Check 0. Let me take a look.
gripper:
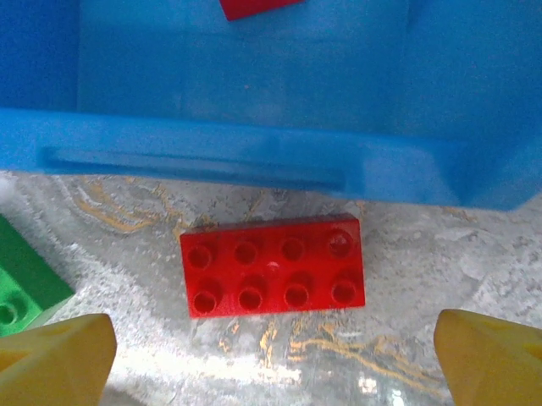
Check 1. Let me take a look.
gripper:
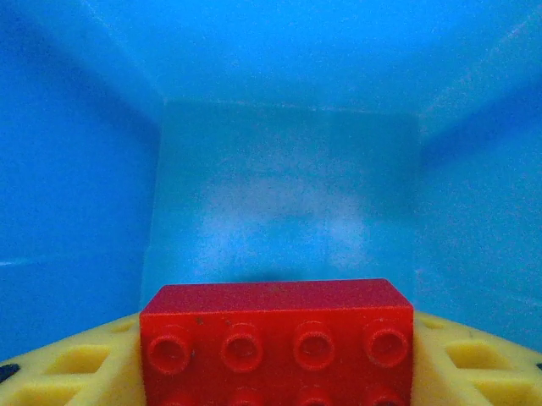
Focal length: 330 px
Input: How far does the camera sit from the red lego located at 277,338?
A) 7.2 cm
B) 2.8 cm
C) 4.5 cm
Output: A
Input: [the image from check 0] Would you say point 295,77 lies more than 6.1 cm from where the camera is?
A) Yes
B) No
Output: A
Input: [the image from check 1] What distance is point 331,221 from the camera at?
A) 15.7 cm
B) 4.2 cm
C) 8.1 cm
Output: A
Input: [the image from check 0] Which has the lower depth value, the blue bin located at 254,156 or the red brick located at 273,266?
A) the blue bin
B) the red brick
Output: A
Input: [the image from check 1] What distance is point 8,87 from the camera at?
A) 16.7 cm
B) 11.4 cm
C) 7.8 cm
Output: C
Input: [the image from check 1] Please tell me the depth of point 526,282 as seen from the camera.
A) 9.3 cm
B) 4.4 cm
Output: A
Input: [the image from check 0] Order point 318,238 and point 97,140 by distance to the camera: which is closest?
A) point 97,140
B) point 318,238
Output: A
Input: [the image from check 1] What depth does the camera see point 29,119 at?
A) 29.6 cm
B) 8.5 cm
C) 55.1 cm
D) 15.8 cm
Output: B
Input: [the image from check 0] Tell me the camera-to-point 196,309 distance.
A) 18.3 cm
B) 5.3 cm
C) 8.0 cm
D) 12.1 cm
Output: D
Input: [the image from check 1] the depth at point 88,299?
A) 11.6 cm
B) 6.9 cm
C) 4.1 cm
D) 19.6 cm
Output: A
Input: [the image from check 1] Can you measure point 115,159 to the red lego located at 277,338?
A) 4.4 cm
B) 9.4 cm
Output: B
